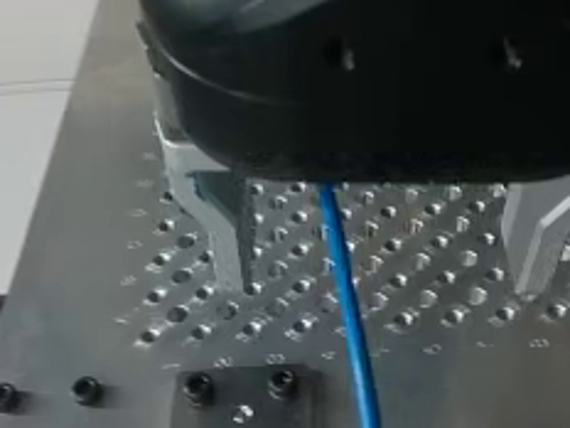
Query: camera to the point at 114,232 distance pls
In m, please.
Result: 0.341
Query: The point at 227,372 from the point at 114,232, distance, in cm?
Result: 9.8
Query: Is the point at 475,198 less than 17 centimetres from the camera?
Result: No
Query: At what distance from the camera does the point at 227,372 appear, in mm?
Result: 277
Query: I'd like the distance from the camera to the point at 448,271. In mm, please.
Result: 308
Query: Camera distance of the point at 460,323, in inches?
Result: 11.4
